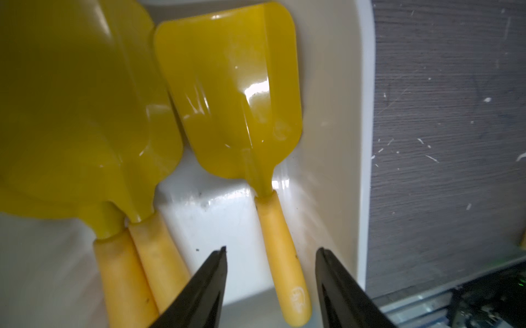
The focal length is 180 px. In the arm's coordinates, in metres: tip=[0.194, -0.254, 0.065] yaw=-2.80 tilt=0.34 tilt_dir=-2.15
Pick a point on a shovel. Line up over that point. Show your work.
Shovel: pixel (227, 57)
Where the gripper would land: (248, 212)
Gap right in the image ≈ -0.012 m
Gap up in the image ≈ 0.095 m
Image right, in the arm's axes = (cos(yaw), sin(yaw)) = (cos(-2.80), sin(-2.80)) = (-0.942, -0.335)
Image up, in the arm's axes = (-sin(yaw), cos(yaw)) = (0.335, -0.942)
Move = gap right × image right + gap up × image up = -0.012 × (-0.942, -0.335) + 0.095 × (0.335, -0.942) = (0.043, -0.085) m
Target = tip + move = (0.194, -0.254) + (0.043, -0.085) = (0.237, -0.339) m
Distance to move = √(0.043² + (-0.085)²) = 0.095 m
Lined up before moving (within 0.02 m)? 0.095 ≥ 0.02, so no
